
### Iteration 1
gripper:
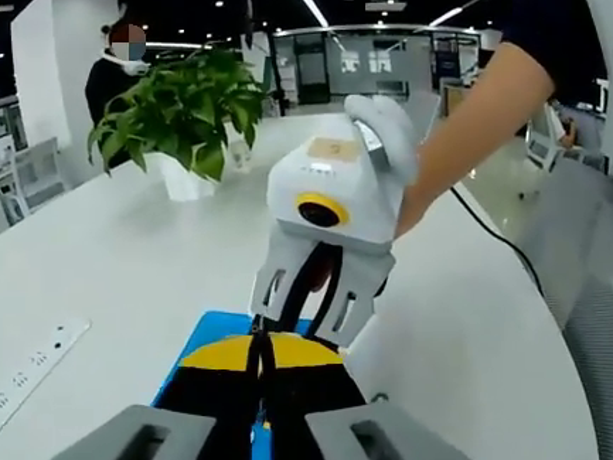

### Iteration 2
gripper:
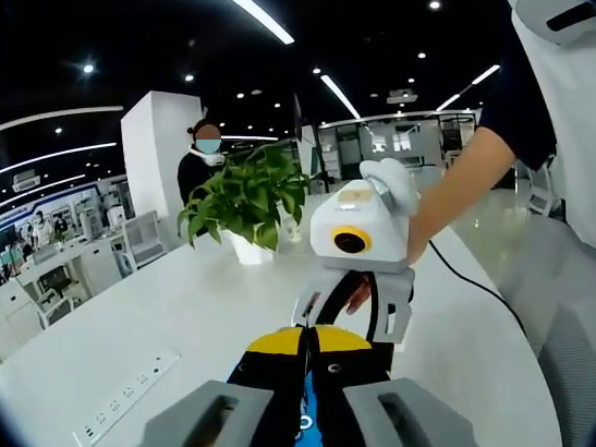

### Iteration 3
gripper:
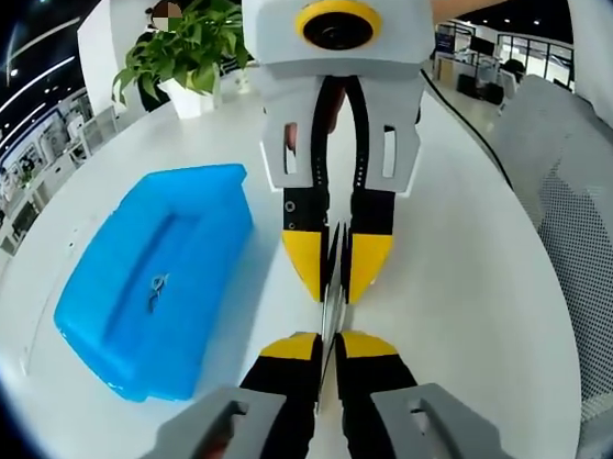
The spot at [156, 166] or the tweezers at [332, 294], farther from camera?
The spot at [156, 166].

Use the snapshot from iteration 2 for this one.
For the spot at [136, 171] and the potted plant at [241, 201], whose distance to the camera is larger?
The spot at [136, 171].

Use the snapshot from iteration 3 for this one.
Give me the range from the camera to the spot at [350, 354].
3.1 inches.

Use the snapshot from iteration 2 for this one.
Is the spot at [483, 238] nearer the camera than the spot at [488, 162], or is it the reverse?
The spot at [488, 162].

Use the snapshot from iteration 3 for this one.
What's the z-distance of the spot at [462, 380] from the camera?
3.4 inches.

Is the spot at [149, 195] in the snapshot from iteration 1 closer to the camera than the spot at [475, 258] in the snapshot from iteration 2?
No.

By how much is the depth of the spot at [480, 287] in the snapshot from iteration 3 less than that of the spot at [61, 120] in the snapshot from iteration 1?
74.9 inches.

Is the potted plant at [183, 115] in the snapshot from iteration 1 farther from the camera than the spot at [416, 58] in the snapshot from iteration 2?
No.

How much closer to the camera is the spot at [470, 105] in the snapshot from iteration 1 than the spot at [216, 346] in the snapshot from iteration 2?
5.4 inches.

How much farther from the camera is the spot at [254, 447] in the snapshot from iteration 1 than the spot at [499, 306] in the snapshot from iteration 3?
3.0 inches.

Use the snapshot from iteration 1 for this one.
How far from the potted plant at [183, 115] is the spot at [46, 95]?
116.6 inches.

